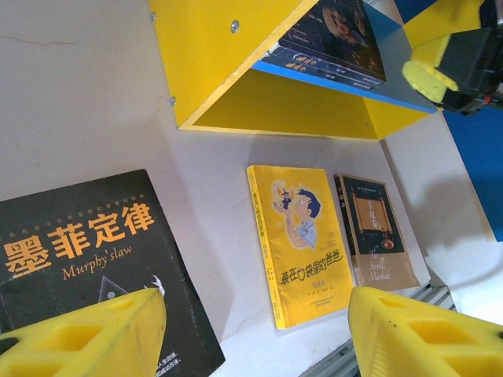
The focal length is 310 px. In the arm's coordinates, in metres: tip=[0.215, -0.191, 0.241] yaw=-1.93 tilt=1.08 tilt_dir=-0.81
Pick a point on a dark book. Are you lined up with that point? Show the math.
Dark book: pixel (86, 243)
Where the gripper would land if lowered straight down: (83, 328)
Gap right in the picture ≈ -0.016 m
Gap up in the picture ≈ 0.065 m
Picture right, in the arm's axes = (cos(yaw), sin(yaw)) = (cos(-1.93), sin(-1.93)) = (-0.352, -0.936)
Picture up, in the arm's axes = (-sin(yaw), cos(yaw)) = (0.936, -0.352)
Move = gap right × picture right + gap up × picture up = -0.016 × (-0.352, -0.936) + 0.065 × (0.936, -0.352) = (0.066, -0.008) m
Target = tip + move = (0.215, -0.191) + (0.066, -0.008) = (0.281, -0.199) m
Distance to move = √(0.066² + (-0.008)²) = 0.066 m
Lined up (within 0.02 m)? 0.066 ≥ 0.02, so no
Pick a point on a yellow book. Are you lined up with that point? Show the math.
Yellow book: pixel (310, 282)
Where the gripper would land if lowered straight down: (83, 328)
Gap right in the picture ≈ 0.259 m
Gap up in the picture ≈ 0.060 m
Picture right, in the arm's axes = (cos(yaw), sin(yaw)) = (cos(-1.93), sin(-1.93)) = (-0.352, -0.936)
Picture up, in the arm's axes = (-sin(yaw), cos(yaw)) = (0.936, -0.352)
Move = gap right × picture right + gap up × picture up = 0.259 × (-0.352, -0.936) + 0.060 × (0.936, -0.352) = (-0.035, -0.264) m
Target = tip + move = (0.215, -0.191) + (-0.035, -0.264) = (0.180, -0.455) m
Distance to move = √((-0.035)² + (-0.264)²) = 0.266 m
Lined up (within 0.02 m)? 0.266 ≥ 0.02, so no
